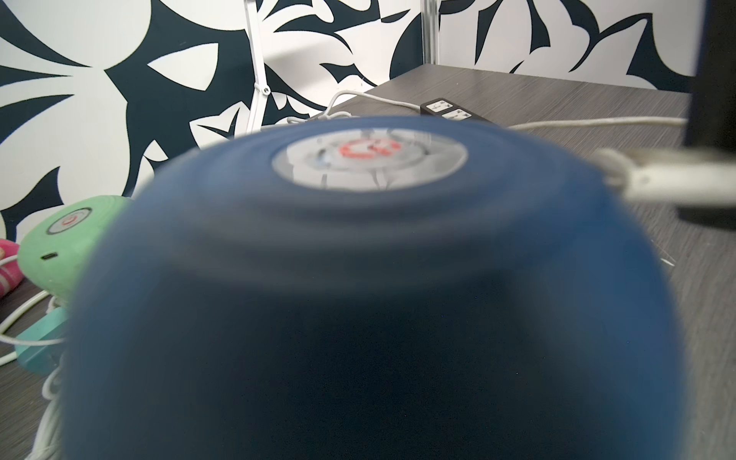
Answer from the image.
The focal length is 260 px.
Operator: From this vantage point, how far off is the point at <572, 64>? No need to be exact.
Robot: 54 centimeters
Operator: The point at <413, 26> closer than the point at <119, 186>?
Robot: no
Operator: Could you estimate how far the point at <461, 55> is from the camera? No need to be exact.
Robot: 71 centimeters
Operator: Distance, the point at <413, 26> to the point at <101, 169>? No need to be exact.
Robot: 78 centimeters
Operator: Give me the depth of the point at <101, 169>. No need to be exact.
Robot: 44 centimeters
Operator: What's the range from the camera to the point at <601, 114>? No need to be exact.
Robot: 40 centimeters
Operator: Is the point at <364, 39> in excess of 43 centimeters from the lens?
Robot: yes
